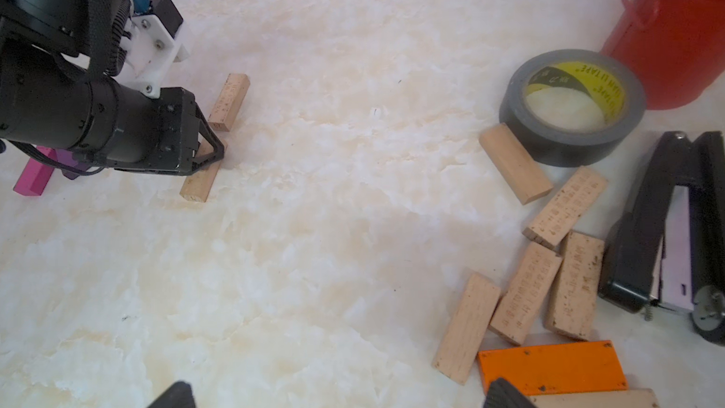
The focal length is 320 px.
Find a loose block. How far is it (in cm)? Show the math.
Pixel: (525, 292)
Edge pixels: (504, 337), (547, 248)
Size in pixels = √((547 − 504)² + (337 − 248)²) = 99 px
True size ≈ 7.7 cm
Depth = focal length × true size / size in pixels = 320 × 7.7 / 99 = 24.9 cm
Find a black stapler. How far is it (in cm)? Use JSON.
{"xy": [685, 239], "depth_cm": 22.9}
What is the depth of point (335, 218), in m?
0.32
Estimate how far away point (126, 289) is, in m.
0.33
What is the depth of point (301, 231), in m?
0.32
